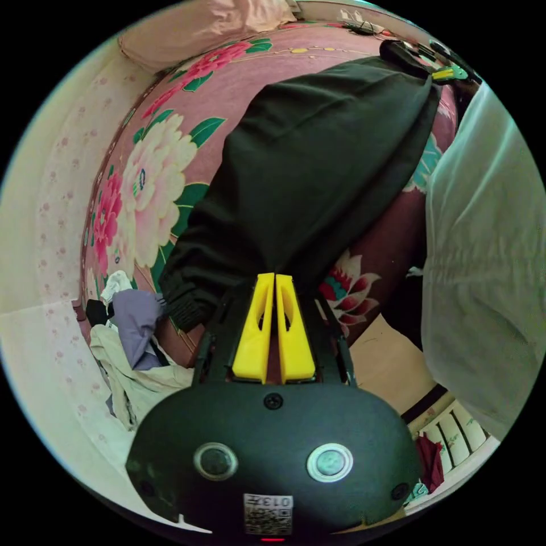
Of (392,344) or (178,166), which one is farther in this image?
(392,344)

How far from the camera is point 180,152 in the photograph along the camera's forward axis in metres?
0.26

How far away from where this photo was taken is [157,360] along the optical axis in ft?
0.91

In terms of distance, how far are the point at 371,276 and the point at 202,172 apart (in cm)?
32.1

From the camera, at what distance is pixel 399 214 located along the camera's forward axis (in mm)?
159

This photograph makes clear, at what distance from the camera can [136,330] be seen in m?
0.22

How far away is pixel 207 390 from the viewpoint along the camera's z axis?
0.05 m

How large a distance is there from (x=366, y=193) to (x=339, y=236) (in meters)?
0.06

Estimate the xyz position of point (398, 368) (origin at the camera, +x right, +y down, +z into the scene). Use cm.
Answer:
(80.0, 58.6, 75.6)

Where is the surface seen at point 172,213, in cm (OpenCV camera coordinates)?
(-20.5, -12.9, 26.8)

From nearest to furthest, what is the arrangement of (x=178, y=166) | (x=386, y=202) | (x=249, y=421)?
(x=249, y=421), (x=386, y=202), (x=178, y=166)

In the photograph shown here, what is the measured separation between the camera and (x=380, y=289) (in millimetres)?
180

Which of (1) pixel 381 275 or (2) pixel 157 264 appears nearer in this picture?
(1) pixel 381 275

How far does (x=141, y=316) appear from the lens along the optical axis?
0.23 metres

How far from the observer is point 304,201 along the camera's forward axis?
156mm

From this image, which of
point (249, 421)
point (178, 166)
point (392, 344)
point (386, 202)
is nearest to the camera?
point (249, 421)

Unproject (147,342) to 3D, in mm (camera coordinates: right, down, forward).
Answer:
(-247, 124, 238)

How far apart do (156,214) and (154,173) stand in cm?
13.5

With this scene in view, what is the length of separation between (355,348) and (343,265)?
87.5cm

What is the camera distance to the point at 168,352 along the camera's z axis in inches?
12.32

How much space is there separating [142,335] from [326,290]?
1.086ft

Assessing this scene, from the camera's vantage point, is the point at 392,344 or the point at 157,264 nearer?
the point at 157,264

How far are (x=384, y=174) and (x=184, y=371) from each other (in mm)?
460
